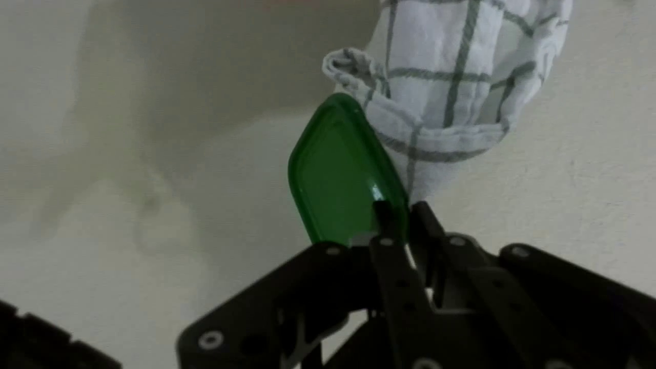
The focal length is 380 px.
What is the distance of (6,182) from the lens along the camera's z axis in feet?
1.251

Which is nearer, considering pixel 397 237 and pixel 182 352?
pixel 182 352

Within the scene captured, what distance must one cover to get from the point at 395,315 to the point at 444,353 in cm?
1.4

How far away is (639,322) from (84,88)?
0.434 metres

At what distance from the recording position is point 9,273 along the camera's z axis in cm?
39.7

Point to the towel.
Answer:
(435, 97)

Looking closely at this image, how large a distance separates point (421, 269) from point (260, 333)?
77 mm

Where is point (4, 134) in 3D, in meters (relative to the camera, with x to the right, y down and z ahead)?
(-0.324, -0.052, 0.374)

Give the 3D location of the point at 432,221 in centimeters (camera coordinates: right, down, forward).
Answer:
(4.0, 1.4, 14.6)

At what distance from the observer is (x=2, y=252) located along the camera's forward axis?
0.393 meters

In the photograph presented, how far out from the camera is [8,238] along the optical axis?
1.281 ft

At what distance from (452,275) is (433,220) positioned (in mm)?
38

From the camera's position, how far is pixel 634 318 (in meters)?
0.092

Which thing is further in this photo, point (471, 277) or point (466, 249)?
point (466, 249)

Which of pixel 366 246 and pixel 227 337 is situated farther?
pixel 366 246

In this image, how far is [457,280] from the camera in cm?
10.8

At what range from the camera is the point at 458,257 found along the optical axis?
4.64 inches

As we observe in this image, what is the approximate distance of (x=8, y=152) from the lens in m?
0.377
